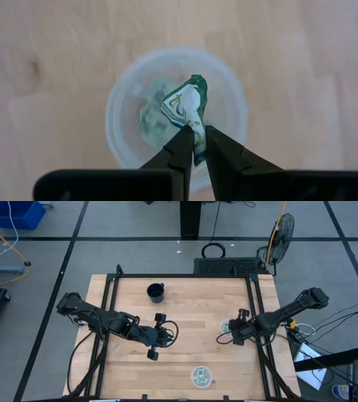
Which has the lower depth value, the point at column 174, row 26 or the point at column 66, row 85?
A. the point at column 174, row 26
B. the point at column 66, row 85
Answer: B. the point at column 66, row 85
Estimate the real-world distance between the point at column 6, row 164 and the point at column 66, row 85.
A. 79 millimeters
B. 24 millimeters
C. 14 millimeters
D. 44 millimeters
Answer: A. 79 millimeters
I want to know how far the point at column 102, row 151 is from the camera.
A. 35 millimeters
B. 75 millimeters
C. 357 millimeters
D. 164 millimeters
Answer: D. 164 millimeters
